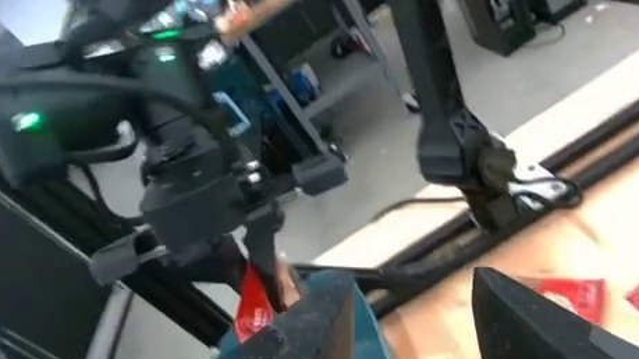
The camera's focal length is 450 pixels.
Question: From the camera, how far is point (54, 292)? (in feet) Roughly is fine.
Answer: 9 feet.

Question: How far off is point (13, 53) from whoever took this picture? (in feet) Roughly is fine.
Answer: 1 foot.

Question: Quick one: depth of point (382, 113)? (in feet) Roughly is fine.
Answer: 10 feet.

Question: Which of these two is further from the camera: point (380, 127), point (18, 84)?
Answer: Point (380, 127).

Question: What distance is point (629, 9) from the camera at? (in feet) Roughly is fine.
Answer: 7 feet.

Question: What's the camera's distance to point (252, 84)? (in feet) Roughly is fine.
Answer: 9 feet.

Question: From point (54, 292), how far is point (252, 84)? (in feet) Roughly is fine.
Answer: 6 feet.

